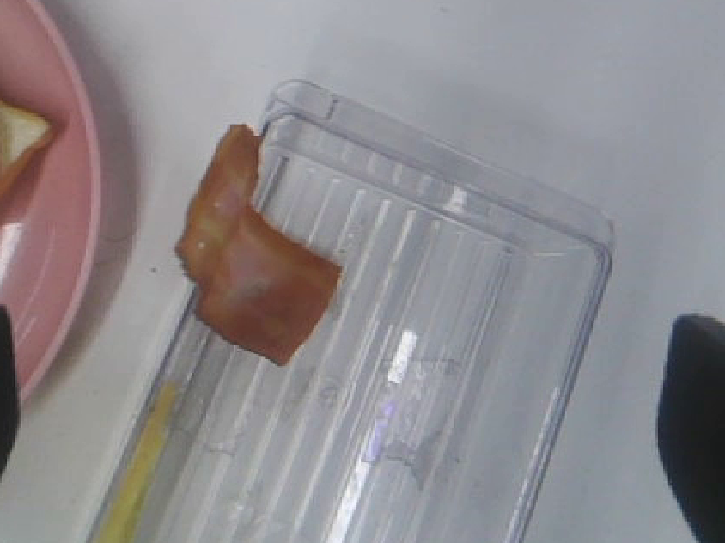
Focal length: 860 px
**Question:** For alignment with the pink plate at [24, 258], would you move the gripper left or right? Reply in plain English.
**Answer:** Left!

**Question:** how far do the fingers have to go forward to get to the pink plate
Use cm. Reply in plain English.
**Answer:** It's 16.4 cm.

